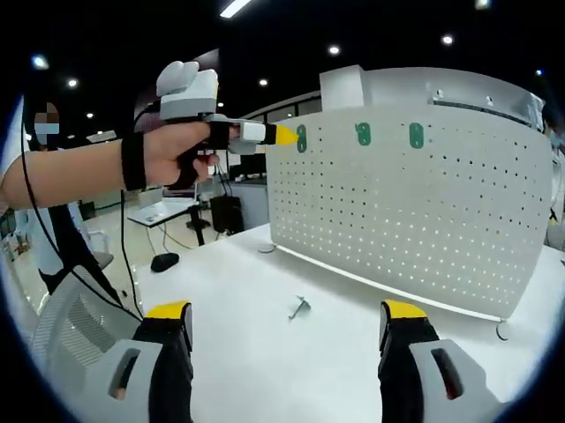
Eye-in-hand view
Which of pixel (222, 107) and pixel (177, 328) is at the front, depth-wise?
Pixel (177, 328)

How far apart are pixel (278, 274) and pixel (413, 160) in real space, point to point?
381 mm

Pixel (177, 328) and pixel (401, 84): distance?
3116 mm

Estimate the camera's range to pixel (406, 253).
299 mm

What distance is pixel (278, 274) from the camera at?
439 mm

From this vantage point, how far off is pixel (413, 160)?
253 mm

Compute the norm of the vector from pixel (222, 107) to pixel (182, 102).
5325 mm

